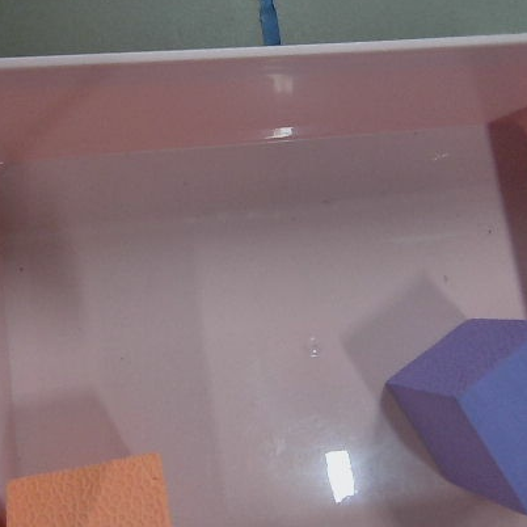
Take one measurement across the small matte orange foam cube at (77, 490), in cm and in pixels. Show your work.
True span ≈ 6.2 cm
Endpoints: (7, 490), (165, 490)
Apparent span = 165 − 7 = 158 px
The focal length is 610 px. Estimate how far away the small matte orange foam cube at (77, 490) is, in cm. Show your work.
Depth = focal length × true span / apparent span = 610 × 6.2 / 158 = 23.9 cm
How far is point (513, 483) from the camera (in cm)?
26.1
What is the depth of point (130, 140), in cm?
30.5
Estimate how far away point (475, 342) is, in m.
0.303
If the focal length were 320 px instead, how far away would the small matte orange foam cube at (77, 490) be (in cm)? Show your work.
Depth = focal length × true span / apparent span = 320 × 6.2 / 158 = 12.6 cm
